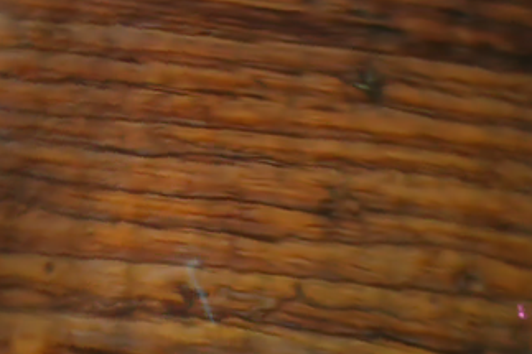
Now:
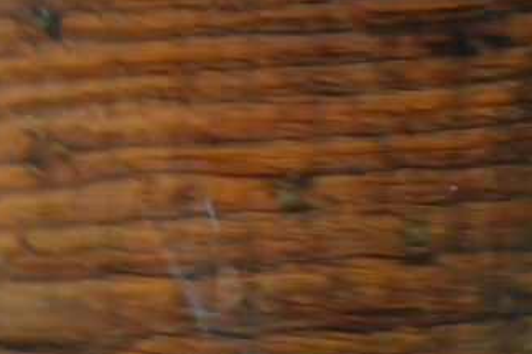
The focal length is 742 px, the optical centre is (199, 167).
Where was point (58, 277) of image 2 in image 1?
[326, 330]
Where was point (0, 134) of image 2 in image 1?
[302, 182]
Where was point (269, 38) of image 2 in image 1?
out of view
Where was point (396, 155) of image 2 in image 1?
out of view
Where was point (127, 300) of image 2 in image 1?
out of view
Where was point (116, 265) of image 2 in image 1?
[385, 330]
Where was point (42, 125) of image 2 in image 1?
[344, 182]
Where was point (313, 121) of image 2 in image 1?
out of view
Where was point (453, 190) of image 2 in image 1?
out of view
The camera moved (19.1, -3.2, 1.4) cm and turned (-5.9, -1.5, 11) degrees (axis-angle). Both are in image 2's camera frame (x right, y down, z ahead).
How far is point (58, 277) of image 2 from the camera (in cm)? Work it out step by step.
In image 1: (326, 330)
Lens distortion: small
Corrected for the turn = (326, 330) rotated by (5.9, 1.5, -11) degrees = (365, 224)
Disparity in x = 365 - 58 = 307 px
Pixels from centre = 365 - 199 = 166 px
Depth = (focal length × move right - pixels from centre × move ahead) / disparity = (742 × 19.1 - 166 × 1.4) / 307 = (14172.2 - 232.4) / 307 = 13939.8 / 307 = 45.4 cm
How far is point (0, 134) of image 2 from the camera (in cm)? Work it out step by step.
In image 1: (302, 182)
Lens distortion: small
Corrected for the turn = (302, 182) rotated by (5.9, 1.5, -11) degrees = (316, 84)
Disparity in x = 316 - 0 = 316 px
Pixels from centre = 316 - 199 = 117 px
Depth = (focal length × move right - pixels from centre × move ahead) / disparity = (742 × 19.1 - 117 × 1.4) / 316 = (14172.2 - 163.8) / 316 = 14008.4 / 316 = 44.3 cm
